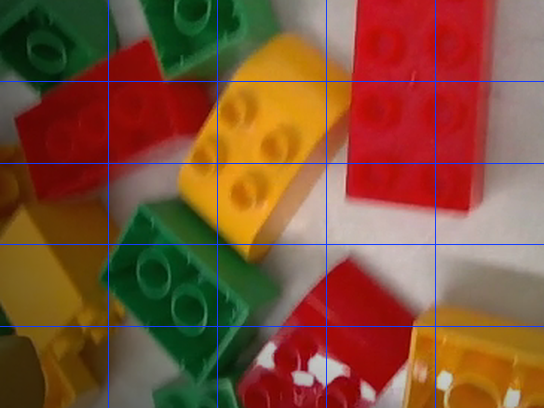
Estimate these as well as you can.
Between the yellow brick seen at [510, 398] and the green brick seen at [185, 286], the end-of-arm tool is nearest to the yellow brick.
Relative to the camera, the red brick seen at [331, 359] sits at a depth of 157 mm.
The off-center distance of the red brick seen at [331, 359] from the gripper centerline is 4 mm to the right.
